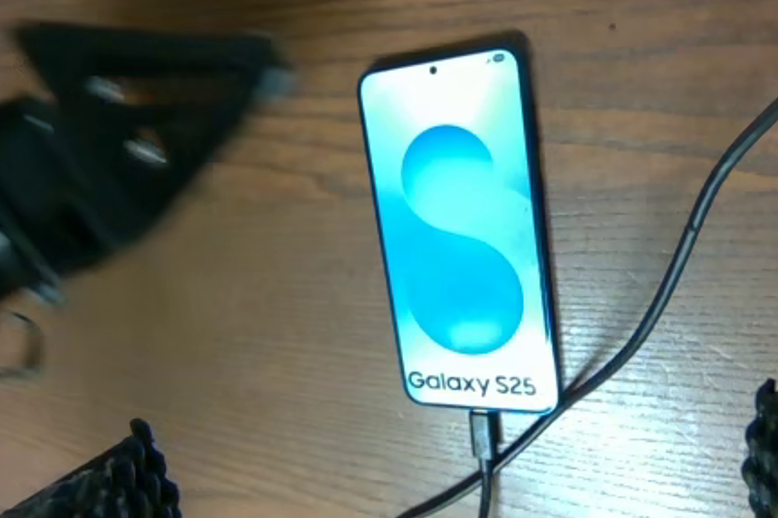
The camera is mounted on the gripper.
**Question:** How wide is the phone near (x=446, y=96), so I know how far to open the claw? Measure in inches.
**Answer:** 3.0 in.

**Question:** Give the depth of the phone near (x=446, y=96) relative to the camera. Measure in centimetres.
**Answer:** 24.1 cm.

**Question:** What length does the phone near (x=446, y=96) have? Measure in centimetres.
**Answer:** 15.8 cm.

